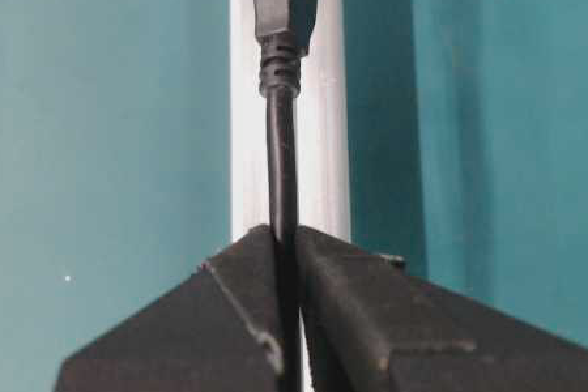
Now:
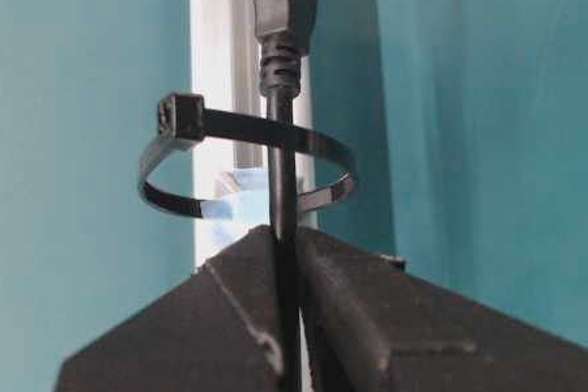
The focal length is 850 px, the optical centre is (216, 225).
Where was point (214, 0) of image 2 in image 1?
out of view
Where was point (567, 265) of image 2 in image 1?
out of view
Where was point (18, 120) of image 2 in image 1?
out of view
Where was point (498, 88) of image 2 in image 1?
out of view
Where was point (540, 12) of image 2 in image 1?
out of view
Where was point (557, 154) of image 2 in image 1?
out of view
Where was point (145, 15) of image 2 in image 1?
out of view
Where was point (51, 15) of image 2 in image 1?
out of view
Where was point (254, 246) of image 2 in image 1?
on the gripper
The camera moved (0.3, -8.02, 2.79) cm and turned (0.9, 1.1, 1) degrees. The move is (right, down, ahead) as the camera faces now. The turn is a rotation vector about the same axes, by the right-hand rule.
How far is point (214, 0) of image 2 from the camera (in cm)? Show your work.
Same point in image 1: out of view, so can't triangulate
Depth ≈ 21.9 cm
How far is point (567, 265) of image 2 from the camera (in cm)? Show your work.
Same point in image 1: out of view, so can't triangulate
Depth ≈ 21.8 cm
